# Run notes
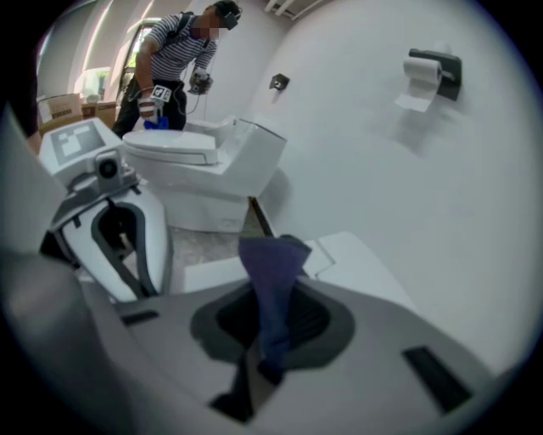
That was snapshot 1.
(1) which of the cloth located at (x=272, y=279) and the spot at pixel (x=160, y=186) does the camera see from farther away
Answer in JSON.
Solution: {"value": "spot at pixel (x=160, y=186)"}
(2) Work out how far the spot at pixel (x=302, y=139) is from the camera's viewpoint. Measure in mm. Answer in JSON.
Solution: {"value_mm": 645}
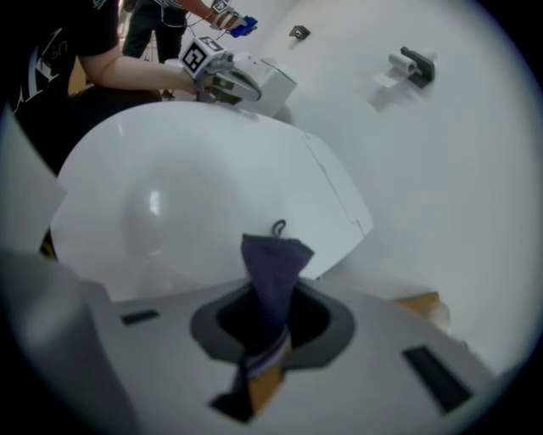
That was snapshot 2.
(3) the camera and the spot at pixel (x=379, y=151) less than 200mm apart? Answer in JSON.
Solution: {"value": false}
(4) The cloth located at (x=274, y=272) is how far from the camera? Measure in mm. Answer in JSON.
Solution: {"value_mm": 87}
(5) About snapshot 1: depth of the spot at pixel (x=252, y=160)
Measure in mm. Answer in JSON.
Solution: {"value_mm": 491}
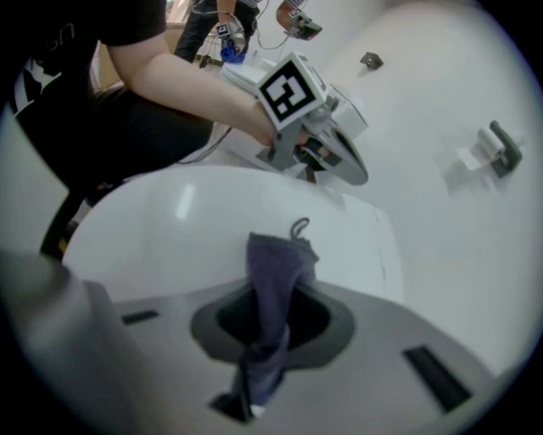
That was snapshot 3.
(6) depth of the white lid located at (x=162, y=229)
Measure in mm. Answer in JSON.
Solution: {"value_mm": 84}
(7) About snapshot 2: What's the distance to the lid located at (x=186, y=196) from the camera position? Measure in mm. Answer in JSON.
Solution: {"value_mm": 122}
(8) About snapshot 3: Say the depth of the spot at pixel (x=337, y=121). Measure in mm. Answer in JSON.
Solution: {"value_mm": 469}
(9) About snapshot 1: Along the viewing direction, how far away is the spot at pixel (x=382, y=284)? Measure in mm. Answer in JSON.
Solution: {"value_mm": 166}
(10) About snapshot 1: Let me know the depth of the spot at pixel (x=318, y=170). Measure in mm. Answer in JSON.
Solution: {"value_mm": 551}
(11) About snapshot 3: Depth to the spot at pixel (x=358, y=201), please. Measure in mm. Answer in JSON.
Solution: {"value_mm": 269}
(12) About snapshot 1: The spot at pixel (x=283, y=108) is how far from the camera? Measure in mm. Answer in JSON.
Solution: {"value_mm": 811}
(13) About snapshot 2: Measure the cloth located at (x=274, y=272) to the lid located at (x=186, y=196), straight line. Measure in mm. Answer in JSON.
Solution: {"value_mm": 118}
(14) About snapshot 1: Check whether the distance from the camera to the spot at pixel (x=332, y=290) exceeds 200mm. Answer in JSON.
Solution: {"value": false}
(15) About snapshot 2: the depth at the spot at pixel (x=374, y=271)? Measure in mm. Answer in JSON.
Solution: {"value_mm": 464}
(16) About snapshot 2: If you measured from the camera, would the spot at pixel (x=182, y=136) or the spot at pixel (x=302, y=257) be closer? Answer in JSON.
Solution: {"value": "spot at pixel (x=302, y=257)"}
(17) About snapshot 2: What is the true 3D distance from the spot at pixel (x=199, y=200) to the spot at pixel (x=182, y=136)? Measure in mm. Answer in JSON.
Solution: {"value_mm": 113}
